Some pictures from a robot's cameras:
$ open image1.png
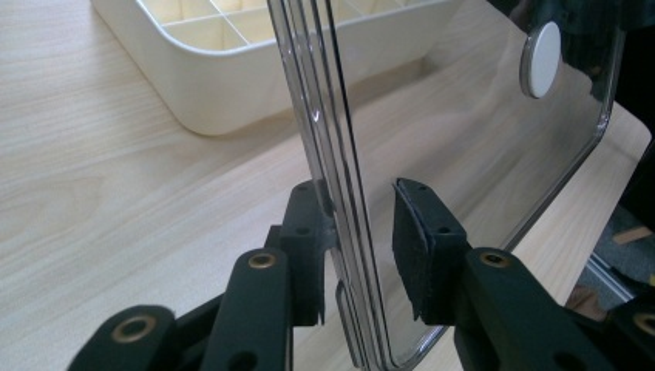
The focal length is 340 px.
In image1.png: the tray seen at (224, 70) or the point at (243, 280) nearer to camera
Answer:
point at (243, 280)
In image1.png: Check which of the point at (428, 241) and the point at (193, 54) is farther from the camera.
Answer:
point at (193, 54)
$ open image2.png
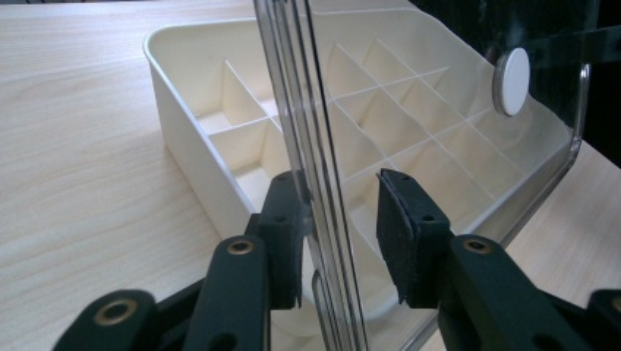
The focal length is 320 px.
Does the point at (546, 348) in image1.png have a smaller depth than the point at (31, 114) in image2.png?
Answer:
Yes
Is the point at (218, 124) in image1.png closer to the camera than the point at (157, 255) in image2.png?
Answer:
No
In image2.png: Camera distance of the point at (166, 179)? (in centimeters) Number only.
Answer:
21.7
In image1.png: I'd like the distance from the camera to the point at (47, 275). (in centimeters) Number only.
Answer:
16.5
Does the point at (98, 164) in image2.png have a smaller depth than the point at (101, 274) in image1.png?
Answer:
No
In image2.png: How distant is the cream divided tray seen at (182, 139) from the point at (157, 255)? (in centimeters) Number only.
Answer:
7.0
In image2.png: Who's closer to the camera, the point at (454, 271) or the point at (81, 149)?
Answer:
point at (454, 271)
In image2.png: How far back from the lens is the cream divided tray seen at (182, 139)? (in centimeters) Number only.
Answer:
18.9
